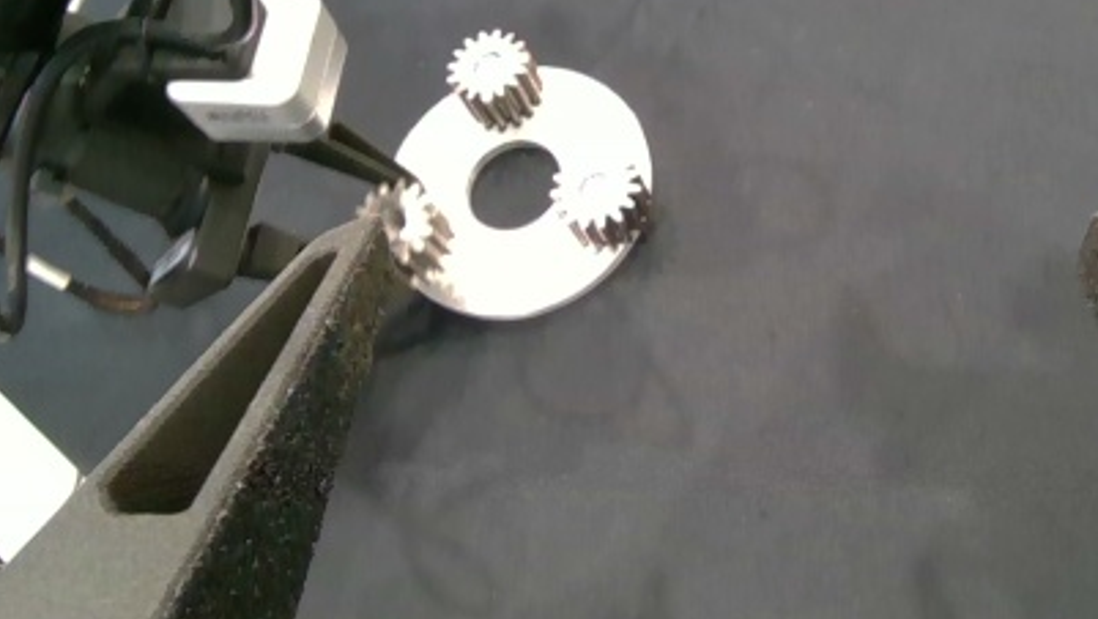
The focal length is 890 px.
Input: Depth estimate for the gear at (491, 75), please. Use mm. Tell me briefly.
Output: About 433 mm.
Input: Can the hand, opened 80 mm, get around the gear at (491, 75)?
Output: Yes.
